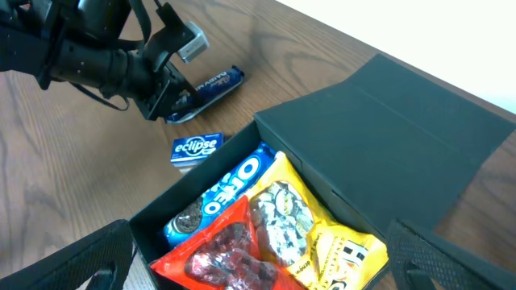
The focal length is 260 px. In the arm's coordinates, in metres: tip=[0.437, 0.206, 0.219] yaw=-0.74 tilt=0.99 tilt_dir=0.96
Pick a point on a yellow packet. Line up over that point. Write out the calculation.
Yellow packet: pixel (332, 256)
Going straight down, the gripper lands at: (292, 277)
Error right in the image ≈ 0.037 m
Error up in the image ≈ 0.017 m
Image right, in the arm's axes = (cos(yaw), sin(yaw)) = (cos(-0.74), sin(-0.74)) = (0.738, -0.674)
Image up, in the arm's axes = (-sin(yaw), cos(yaw)) = (0.674, 0.738)
Move = error right · image right + error up · image up = 0.037 · (0.738, -0.674) + 0.017 · (0.674, 0.738) = (0.039, -0.012) m
Target = tip + move = (0.437, 0.206) + (0.039, -0.012) = (0.476, 0.194) m
Distance to move = √(0.039² + (-0.012)²) = 0.041 m
Already lined up (within 0.02 m)? 0.041 ≥ 0.02, so no
